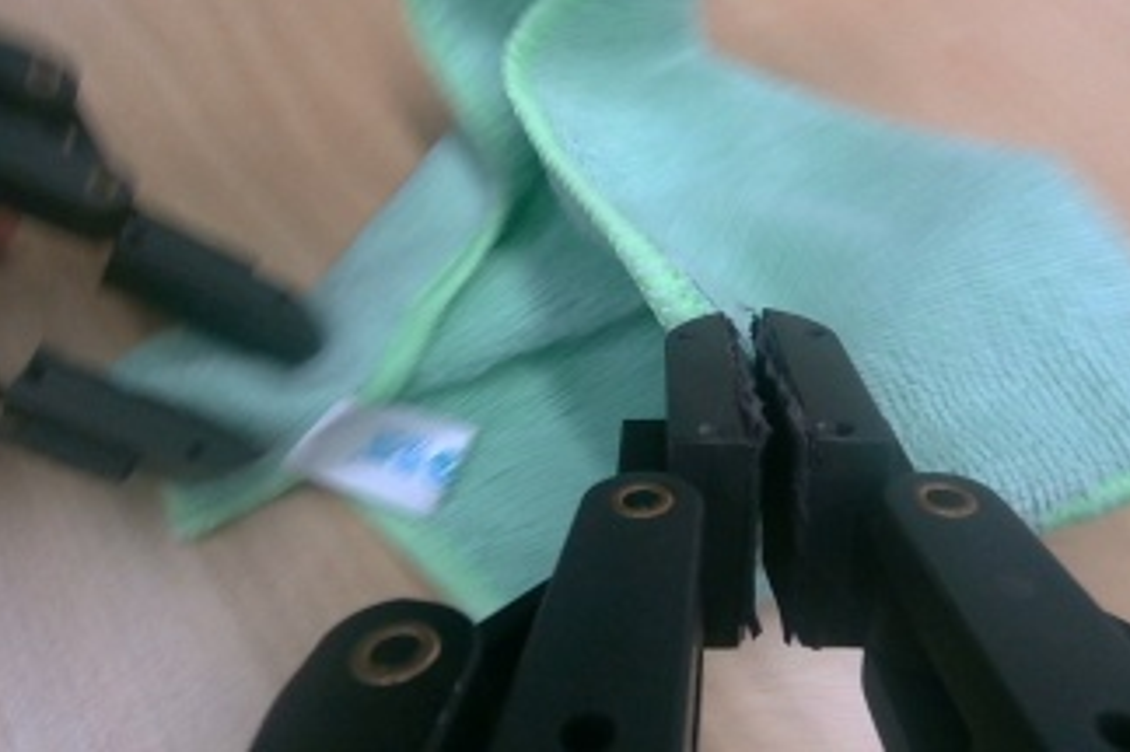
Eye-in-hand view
If you stood in front of the camera looking at it, would the cloth near (914, 243) be on your right?
[A] no
[B] yes

[A]

Measuring sideways from the cloth near (914, 243), which edge of the frame, left or right, could a ruler reach in the shortest distance?
[A] left
[B] right

[B]

